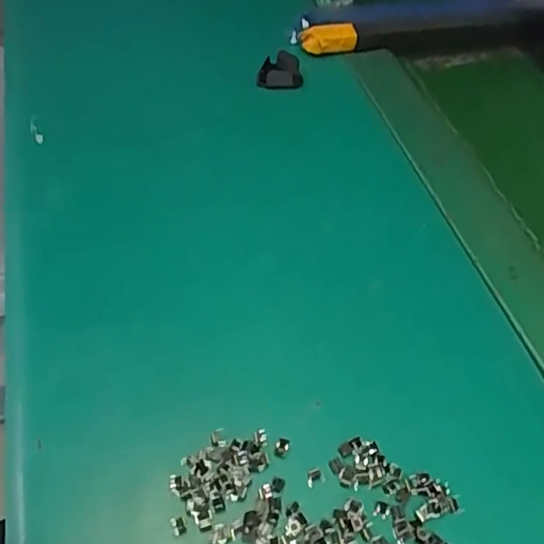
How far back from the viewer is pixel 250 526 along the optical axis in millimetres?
277

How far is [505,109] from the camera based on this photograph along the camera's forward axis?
0.52 meters

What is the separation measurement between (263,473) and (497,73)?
45.6 centimetres

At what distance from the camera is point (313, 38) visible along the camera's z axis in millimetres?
540

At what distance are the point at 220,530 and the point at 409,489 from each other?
0.10 m

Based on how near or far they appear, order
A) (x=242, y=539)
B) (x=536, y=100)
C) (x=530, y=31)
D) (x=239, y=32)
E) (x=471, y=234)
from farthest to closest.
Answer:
1. (x=239, y=32)
2. (x=530, y=31)
3. (x=536, y=100)
4. (x=471, y=234)
5. (x=242, y=539)

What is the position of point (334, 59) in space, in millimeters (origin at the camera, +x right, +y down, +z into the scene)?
(59, -200, 547)

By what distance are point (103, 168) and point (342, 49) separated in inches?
11.63

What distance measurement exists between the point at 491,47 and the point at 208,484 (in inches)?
20.00

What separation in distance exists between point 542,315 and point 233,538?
0.24 m

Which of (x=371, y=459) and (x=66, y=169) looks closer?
(x=371, y=459)

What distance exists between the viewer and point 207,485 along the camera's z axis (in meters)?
0.29

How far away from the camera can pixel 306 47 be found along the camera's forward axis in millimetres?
543

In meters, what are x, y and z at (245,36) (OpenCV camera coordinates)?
(-0.038, -0.338, 0.833)

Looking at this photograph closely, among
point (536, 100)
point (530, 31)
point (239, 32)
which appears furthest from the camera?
point (239, 32)

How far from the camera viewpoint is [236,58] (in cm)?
87.6

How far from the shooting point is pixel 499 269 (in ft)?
1.30

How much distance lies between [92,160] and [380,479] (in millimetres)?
490

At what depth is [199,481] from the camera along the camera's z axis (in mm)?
290

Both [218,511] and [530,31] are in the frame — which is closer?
[218,511]

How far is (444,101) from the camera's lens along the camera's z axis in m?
0.52

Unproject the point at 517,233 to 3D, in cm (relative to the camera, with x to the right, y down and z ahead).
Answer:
(18.0, -2.8, 42.6)

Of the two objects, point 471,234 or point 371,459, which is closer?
point 371,459
